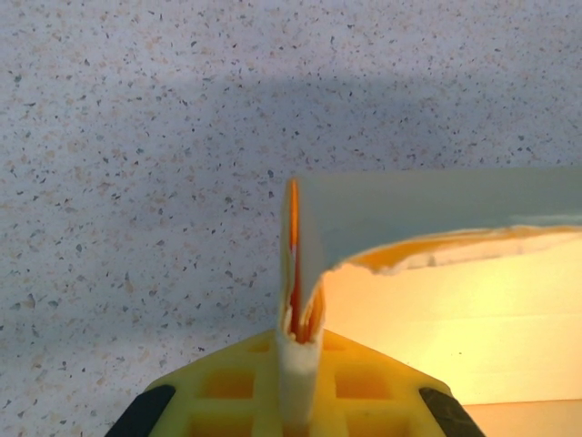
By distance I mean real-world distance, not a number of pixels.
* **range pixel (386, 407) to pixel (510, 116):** 24.2 cm
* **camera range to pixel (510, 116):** 23.5 cm
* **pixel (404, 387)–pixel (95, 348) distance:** 14.1 cm
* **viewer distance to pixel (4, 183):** 16.5 cm
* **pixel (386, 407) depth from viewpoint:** 5.8 cm
